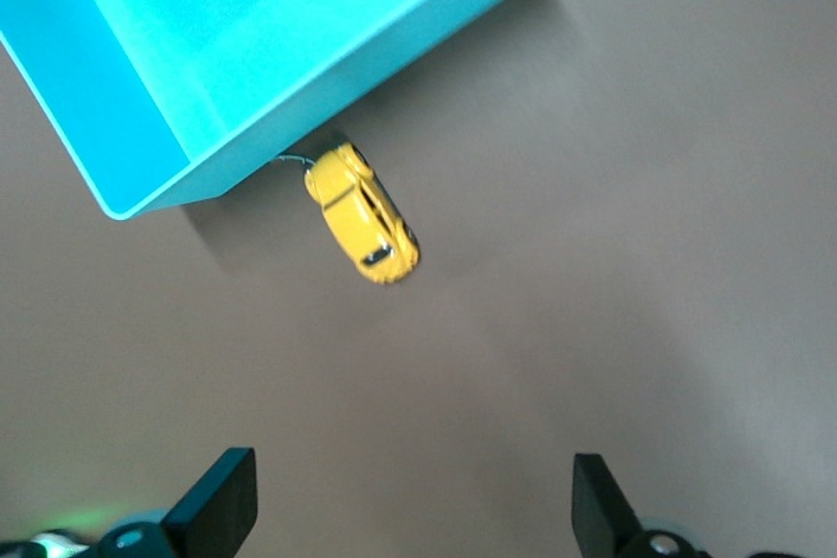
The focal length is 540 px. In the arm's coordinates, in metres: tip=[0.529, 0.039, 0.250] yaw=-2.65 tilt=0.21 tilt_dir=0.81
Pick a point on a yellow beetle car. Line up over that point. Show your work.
Yellow beetle car: pixel (363, 217)
Where the gripper would land: (502, 307)
Error right in the image ~ -0.096 m
Error up in the image ~ 0.072 m
Image right, in the arm's axes = (cos(yaw), sin(yaw)) = (cos(-2.65), sin(-2.65)) = (-0.882, -0.472)
Image up, in the arm's axes = (-sin(yaw), cos(yaw)) = (0.472, -0.882)
Move = error right * image right + error up * image up = -0.096 * (-0.882, -0.472) + 0.072 * (0.472, -0.882) = (0.119, -0.018) m
Target = tip + move = (0.529, 0.039) + (0.119, -0.018) = (0.648, 0.021) m
Distance to move = sqrt(0.119**2 + (-0.018)**2) = 0.120 m
Already lined up (within 0.02 m)? 0.120 >= 0.02, so no
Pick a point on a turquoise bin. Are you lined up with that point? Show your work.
Turquoise bin: pixel (177, 60)
Where the gripper would land: (502, 307)
Error right in the image ~ -0.262 m
Error up in the image ~ 0.201 m
Image right, in the arm's axes = (cos(yaw), sin(yaw)) = (cos(-2.65), sin(-2.65)) = (-0.882, -0.472)
Image up, in the arm's axes = (-sin(yaw), cos(yaw)) = (0.472, -0.882)
Move = error right * image right + error up * image up = -0.262 * (-0.882, -0.472) + 0.201 * (0.472, -0.882) = (0.326, -0.054) m
Target = tip + move = (0.529, 0.039) + (0.326, -0.054) = (0.855, -0.015) m
Distance to move = sqrt(0.326**2 + (-0.054)**2) = 0.330 m
Lined up (within 0.02 m)? 0.330 >= 0.02, so no
